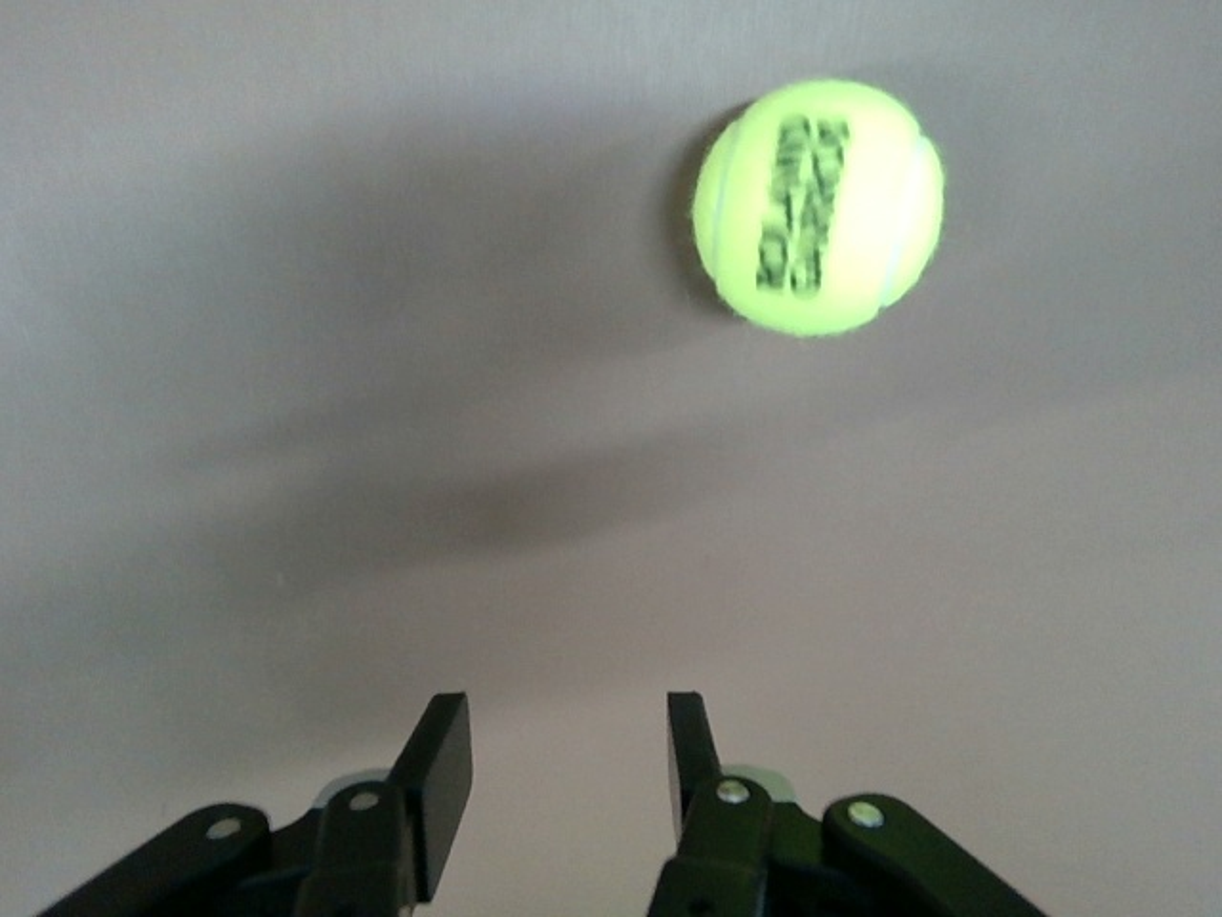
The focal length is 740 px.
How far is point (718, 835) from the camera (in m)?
0.10
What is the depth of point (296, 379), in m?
0.26
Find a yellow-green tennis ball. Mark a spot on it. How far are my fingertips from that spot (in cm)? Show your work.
Where the fingertips would meet: at (566, 730), depth ~ 16.4 cm
Yellow-green tennis ball: at (816, 209), depth ~ 17.8 cm
Ahead = object depth - fingertip depth = 17.8 - 16.4 = 1.4 cm
Right of the fingertips ~ 5.9 cm
Down from the fingertips ~ -12.1 cm
Straight-line distance = sqrt(ahead**2 + right**2 + down**2) = sqrt(1.4**2 + 5.9**2 + (-12.1)**2) = 13.5 cm
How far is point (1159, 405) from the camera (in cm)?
27.8
